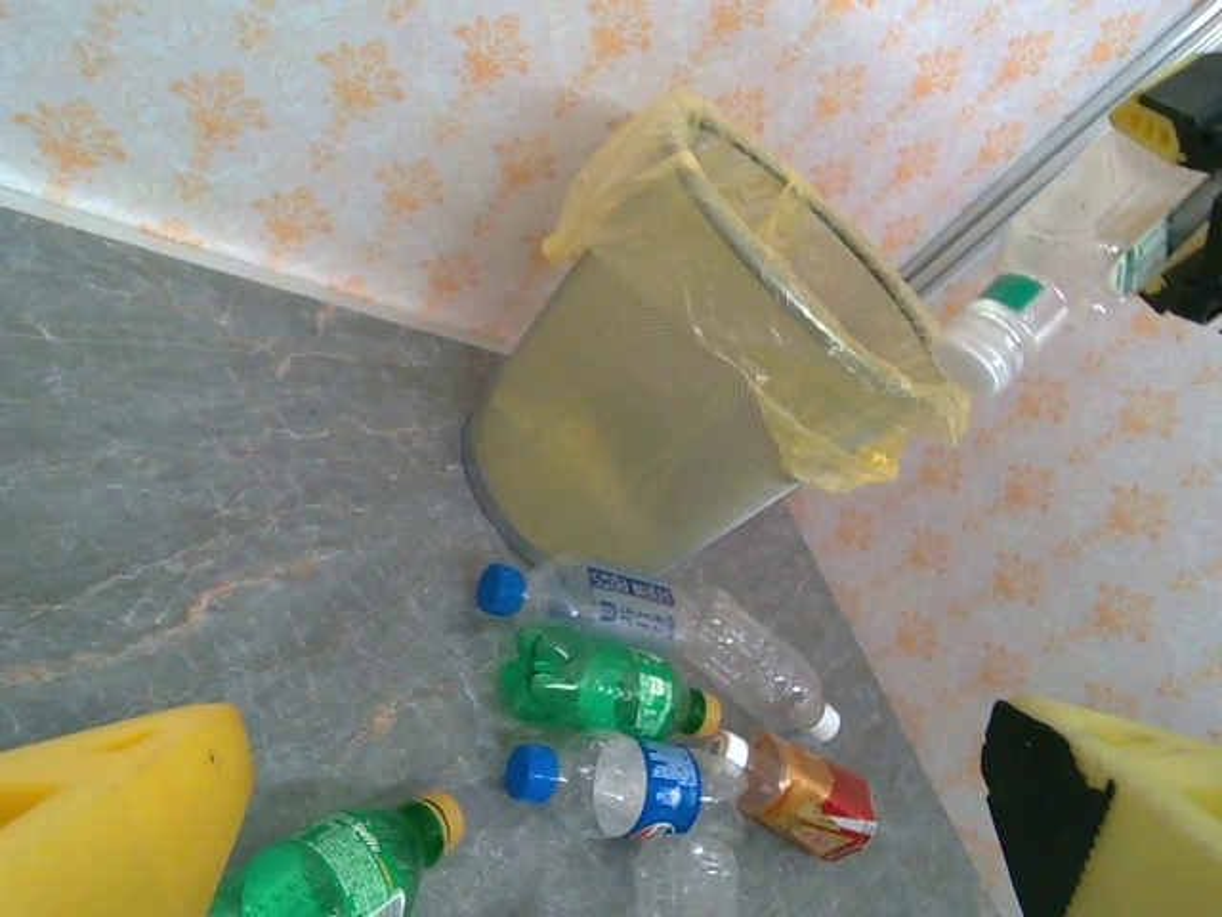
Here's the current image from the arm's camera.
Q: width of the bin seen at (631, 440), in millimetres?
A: Maybe 249 mm.
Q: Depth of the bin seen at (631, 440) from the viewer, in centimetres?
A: Looks like 48.0 cm.
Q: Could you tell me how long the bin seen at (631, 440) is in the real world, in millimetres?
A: I make the bin seen at (631, 440) about 362 mm.
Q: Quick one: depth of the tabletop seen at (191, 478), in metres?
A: The depth is 0.430 m.
